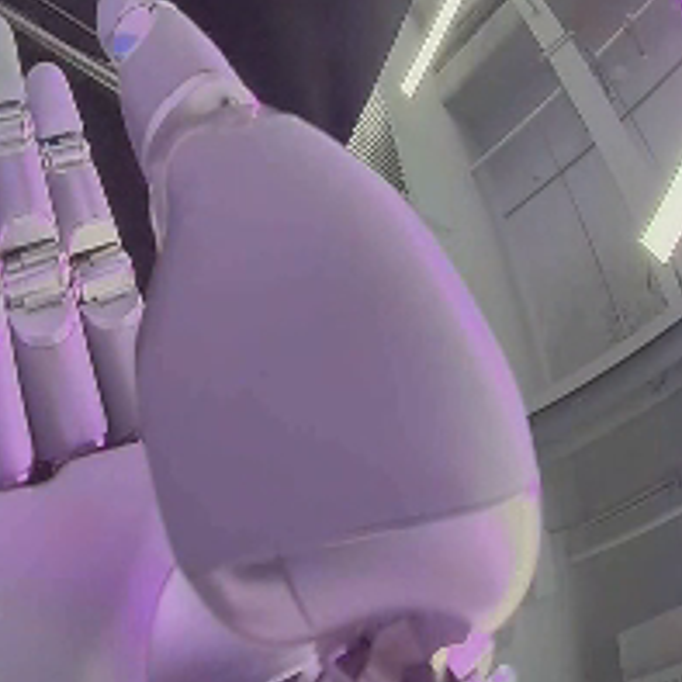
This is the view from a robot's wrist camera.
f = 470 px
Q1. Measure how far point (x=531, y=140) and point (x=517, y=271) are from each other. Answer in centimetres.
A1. 65.7

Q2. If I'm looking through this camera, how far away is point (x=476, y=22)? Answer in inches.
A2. 115.7

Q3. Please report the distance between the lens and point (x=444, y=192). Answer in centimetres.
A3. 246.3

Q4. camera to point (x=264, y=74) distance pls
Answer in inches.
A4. 46.5

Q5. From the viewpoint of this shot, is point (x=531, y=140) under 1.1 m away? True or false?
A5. False

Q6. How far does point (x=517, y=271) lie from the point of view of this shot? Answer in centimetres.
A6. 282.3

